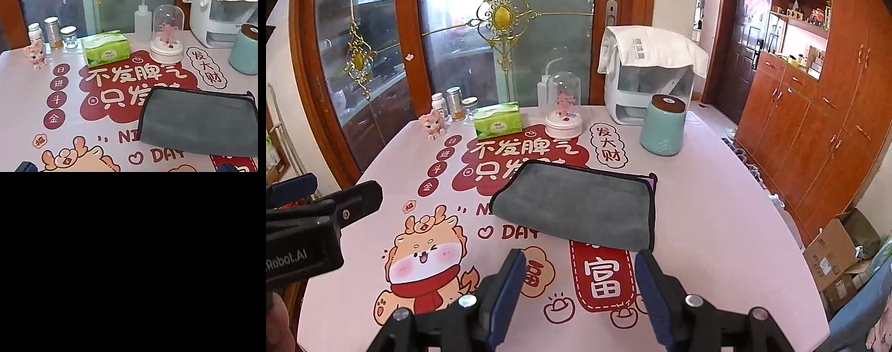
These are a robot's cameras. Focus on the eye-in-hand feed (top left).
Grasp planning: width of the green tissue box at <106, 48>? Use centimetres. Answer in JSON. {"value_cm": 13.8}
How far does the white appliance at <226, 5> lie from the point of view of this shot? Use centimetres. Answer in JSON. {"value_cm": 59.7}
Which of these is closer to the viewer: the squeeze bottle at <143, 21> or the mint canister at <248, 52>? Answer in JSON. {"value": "mint canister"}
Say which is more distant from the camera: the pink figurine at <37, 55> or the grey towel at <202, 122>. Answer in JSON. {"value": "pink figurine"}
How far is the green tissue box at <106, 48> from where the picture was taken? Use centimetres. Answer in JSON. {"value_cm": 60.0}
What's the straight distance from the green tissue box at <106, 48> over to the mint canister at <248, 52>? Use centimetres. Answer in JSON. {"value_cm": 42.5}
